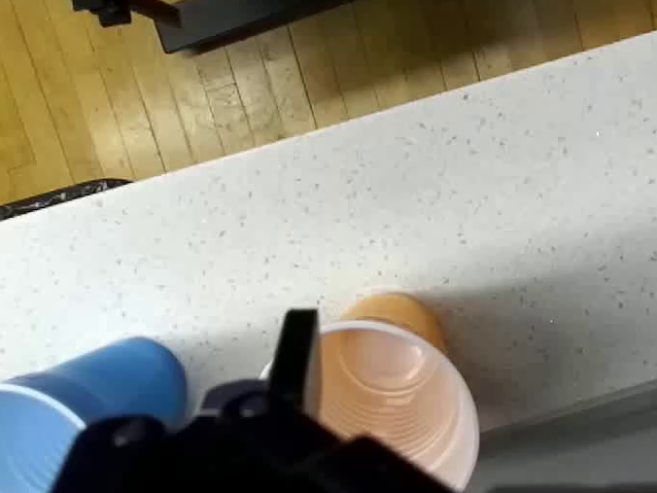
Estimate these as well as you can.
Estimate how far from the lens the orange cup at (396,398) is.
15.4 in
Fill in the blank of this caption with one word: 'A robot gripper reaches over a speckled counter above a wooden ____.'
Floor
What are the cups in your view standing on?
A white speckled countertop
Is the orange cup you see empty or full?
The orange cup looks empty.
